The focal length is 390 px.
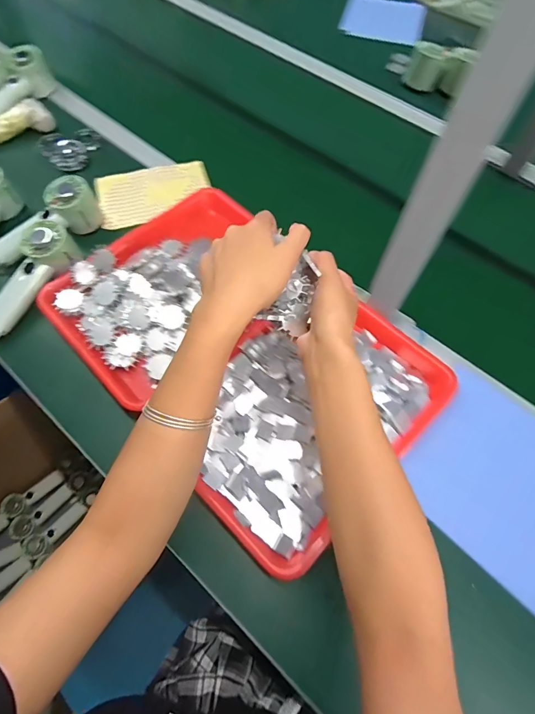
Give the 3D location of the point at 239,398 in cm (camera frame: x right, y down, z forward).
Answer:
(-3.6, 5.3, 49.2)

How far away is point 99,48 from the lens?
1.305 meters

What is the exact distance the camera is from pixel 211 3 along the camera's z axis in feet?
3.558

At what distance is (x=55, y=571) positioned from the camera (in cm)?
27.1

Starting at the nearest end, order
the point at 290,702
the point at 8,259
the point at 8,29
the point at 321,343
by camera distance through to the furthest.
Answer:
the point at 321,343, the point at 290,702, the point at 8,259, the point at 8,29

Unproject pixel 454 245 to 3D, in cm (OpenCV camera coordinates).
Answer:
(33.8, -20.1, 73.2)

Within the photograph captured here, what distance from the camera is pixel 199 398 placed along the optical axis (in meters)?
0.334

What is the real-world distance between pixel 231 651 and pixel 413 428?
35.5 cm

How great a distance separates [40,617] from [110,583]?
51 mm

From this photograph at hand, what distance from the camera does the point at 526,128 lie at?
0.688 metres

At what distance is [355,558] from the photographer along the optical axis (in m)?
0.294

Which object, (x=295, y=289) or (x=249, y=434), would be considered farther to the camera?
(x=249, y=434)

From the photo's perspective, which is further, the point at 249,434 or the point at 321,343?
the point at 249,434

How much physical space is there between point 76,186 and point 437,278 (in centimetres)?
64.4

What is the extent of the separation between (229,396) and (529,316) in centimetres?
52.3

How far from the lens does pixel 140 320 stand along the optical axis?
52.5 centimetres

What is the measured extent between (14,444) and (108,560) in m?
0.901

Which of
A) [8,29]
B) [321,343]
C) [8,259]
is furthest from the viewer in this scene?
[8,29]

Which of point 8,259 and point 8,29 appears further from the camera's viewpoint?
point 8,29

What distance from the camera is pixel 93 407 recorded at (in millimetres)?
630

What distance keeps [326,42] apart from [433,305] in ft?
2.816

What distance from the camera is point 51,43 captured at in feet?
4.779

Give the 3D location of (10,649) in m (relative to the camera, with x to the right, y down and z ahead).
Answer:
(-0.162, 0.184, 0.230)
